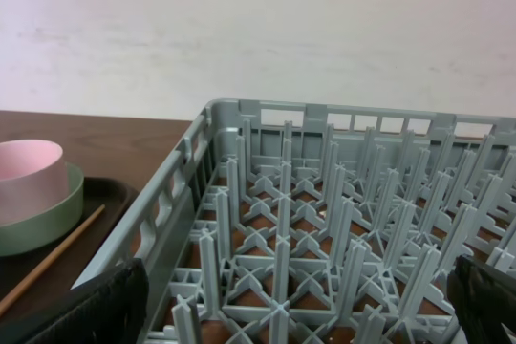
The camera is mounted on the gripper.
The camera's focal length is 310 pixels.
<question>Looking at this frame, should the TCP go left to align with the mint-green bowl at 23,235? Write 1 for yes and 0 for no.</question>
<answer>1</answer>
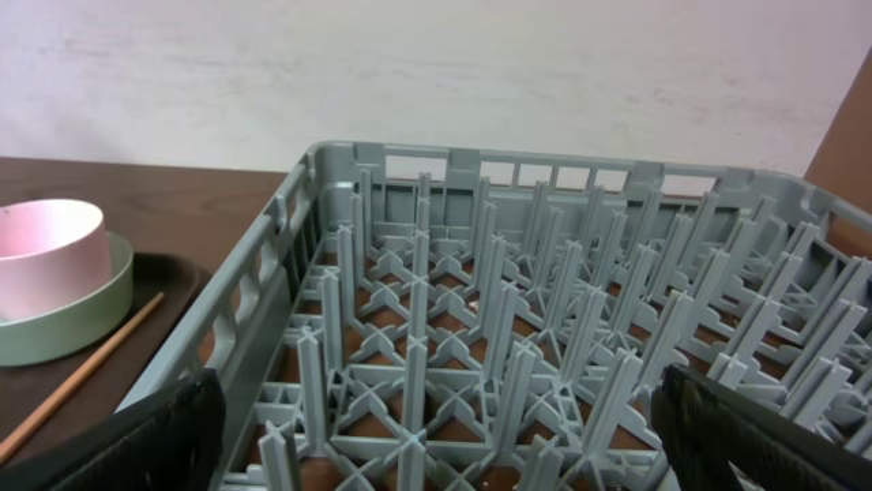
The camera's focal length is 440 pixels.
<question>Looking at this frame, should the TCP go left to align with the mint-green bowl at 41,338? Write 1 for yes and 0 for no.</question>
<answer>1</answer>
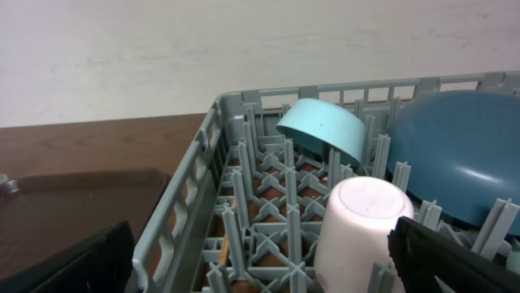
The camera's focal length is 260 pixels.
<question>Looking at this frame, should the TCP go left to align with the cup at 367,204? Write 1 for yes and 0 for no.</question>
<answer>0</answer>
